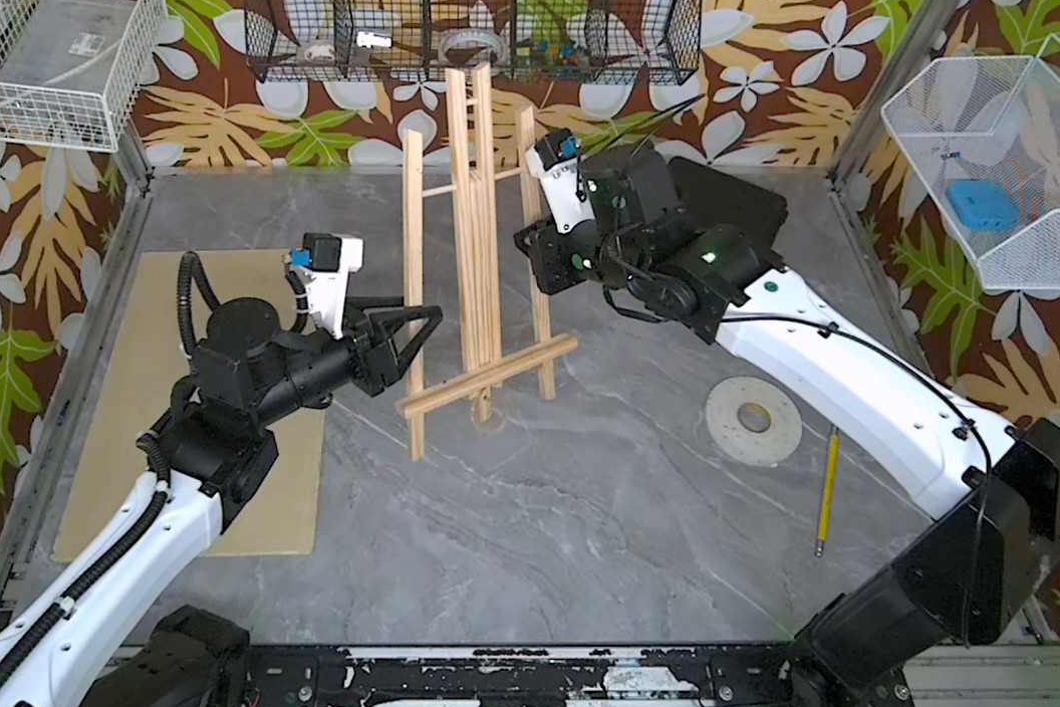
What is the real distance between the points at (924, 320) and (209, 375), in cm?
100.5
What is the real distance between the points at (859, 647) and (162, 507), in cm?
56.4
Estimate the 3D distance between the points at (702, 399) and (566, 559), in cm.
28.0
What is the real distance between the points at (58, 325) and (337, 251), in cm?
60.4
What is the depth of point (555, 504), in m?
0.886
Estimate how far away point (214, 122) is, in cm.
119.6
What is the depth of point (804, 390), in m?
0.515
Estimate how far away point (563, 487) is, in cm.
89.8
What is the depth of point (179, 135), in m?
1.224
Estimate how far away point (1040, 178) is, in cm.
83.9
